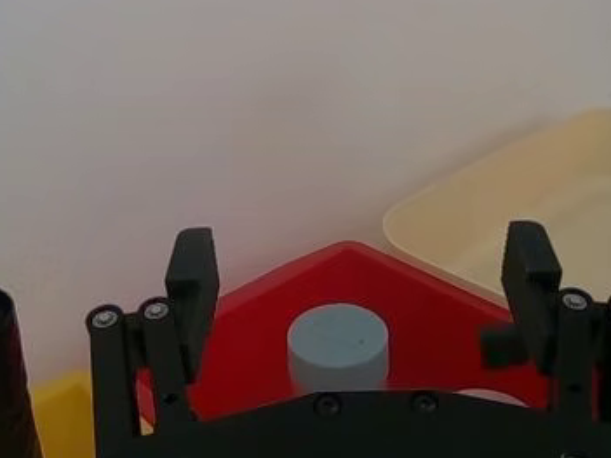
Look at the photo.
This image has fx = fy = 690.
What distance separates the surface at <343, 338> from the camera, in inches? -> around 13.1 inches
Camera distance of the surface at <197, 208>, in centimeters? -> around 40.1 centimeters
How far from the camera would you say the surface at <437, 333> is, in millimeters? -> around 404 millimeters
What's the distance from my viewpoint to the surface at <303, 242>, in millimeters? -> around 470 millimeters
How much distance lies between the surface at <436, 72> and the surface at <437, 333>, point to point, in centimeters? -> around 20.8 centimeters
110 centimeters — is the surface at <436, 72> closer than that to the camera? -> yes
